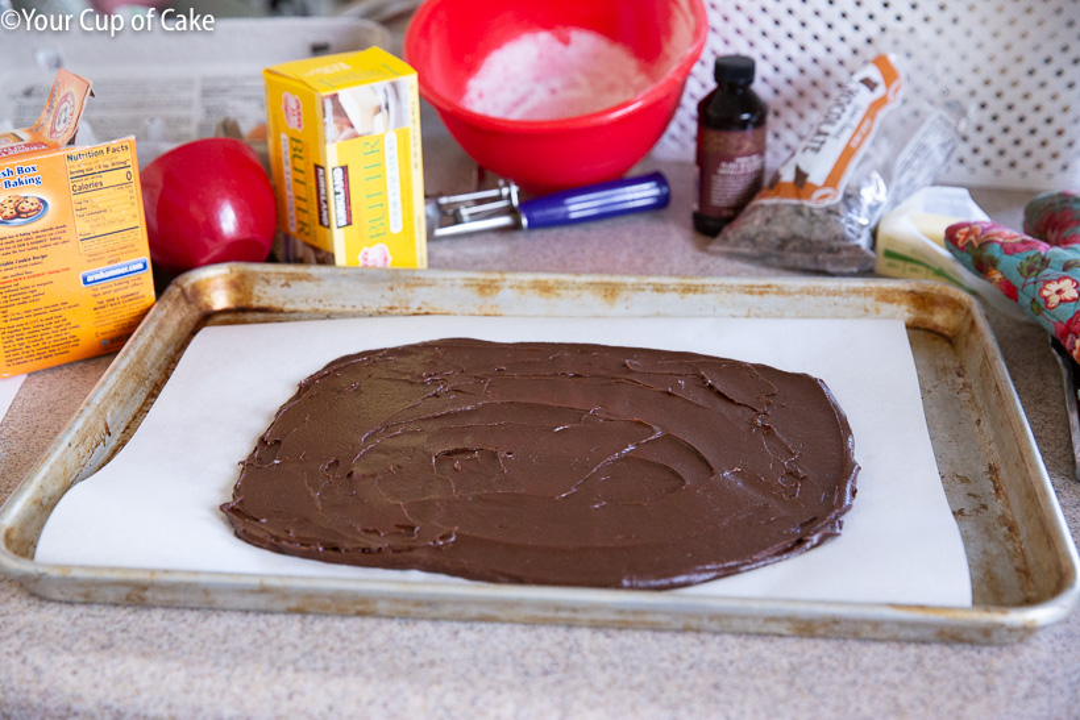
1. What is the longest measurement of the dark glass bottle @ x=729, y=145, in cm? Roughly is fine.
about 11 cm
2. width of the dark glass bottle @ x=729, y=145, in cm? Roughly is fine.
about 4 cm
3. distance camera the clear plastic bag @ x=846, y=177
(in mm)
about 881 mm
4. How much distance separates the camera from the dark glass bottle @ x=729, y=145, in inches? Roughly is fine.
about 35 in
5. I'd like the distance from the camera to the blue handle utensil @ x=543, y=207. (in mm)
about 932 mm
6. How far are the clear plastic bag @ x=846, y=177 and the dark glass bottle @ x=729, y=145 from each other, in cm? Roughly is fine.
about 7 cm
